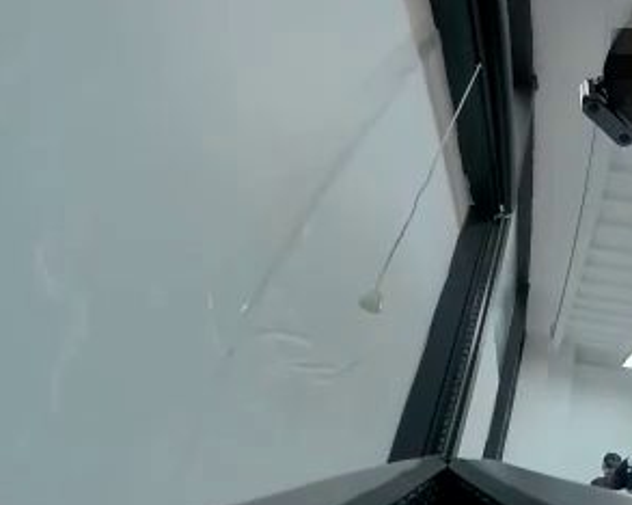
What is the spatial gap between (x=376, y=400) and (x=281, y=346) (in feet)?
0.719

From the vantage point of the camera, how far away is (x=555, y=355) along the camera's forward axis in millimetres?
3065

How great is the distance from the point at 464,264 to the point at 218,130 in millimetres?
554

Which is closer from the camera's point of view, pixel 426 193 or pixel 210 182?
pixel 210 182

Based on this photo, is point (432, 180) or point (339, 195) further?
point (432, 180)

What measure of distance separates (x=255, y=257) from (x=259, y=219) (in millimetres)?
31

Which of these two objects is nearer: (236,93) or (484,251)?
(236,93)

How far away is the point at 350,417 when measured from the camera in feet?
1.272

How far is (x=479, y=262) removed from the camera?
2.047ft

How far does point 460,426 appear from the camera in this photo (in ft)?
1.602

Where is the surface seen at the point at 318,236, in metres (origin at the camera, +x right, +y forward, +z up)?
(0.002, 0.331, 0.016)

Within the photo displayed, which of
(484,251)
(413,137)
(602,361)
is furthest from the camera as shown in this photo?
(602,361)

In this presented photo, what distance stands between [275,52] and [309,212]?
139 millimetres

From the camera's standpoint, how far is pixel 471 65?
18.54 inches

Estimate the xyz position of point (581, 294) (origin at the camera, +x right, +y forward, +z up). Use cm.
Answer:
(240.3, 230.6, -32.6)

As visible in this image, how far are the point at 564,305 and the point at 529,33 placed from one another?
240.8 centimetres

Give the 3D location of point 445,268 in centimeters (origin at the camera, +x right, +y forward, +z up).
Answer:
(26.0, 63.2, -2.9)

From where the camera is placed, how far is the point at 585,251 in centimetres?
177.4

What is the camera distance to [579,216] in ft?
5.275

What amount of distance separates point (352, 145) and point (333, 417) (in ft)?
1.014

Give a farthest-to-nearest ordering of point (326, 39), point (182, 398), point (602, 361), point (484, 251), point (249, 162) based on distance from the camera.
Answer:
point (602, 361) → point (484, 251) → point (326, 39) → point (249, 162) → point (182, 398)

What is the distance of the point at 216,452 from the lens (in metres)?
0.240

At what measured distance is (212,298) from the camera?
9.64 inches
